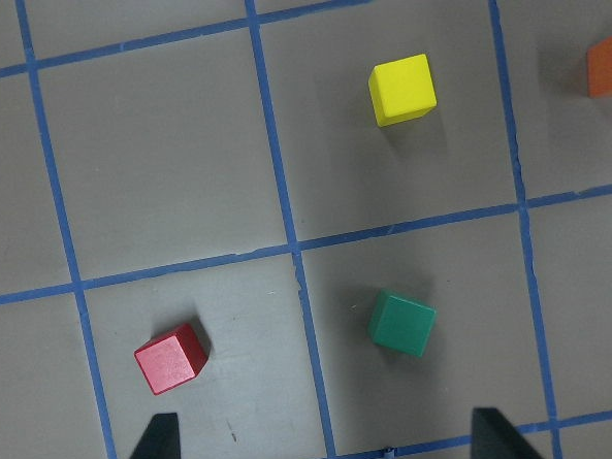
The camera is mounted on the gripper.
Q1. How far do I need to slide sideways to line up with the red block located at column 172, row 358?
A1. 12.2 cm to the left

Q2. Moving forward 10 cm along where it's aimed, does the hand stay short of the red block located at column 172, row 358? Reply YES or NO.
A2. YES

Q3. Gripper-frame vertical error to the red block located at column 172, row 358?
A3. 8.2 cm down

